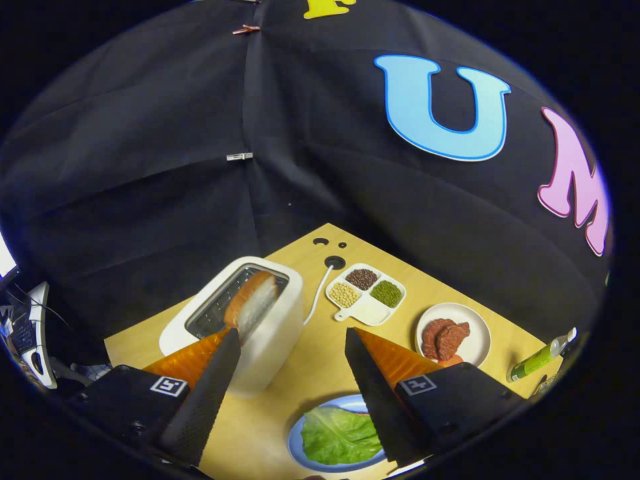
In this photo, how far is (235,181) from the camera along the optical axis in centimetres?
79.6

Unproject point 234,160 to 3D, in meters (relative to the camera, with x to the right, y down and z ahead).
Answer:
(-0.324, -0.361, 0.753)

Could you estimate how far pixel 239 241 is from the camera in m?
0.921

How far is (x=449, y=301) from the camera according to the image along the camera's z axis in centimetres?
46.3

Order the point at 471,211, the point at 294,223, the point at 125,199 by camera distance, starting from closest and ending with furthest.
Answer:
the point at 471,211, the point at 125,199, the point at 294,223

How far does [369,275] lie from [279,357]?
1.016ft

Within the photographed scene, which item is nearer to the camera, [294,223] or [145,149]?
[145,149]

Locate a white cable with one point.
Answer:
(318,294)

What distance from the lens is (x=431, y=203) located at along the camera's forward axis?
1.637 ft

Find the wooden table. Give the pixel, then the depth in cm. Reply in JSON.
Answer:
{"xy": [325, 373], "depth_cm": 31.0}

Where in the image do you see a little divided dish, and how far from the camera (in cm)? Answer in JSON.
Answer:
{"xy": [369, 294], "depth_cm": 45.8}

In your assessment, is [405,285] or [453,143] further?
[405,285]

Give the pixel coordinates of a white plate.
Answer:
[474,340]

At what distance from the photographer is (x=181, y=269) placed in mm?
732

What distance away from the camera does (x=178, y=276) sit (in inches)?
28.73

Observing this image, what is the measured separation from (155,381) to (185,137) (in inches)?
30.62

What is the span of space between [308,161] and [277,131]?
18.9 cm

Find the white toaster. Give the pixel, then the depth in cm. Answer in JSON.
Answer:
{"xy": [272, 331], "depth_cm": 22.1}

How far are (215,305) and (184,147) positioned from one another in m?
0.643

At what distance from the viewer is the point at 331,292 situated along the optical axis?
1.510 feet

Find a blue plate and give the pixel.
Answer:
(299, 427)

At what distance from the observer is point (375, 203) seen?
625mm

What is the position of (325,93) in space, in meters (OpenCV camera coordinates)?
(0.032, -0.501, 0.507)
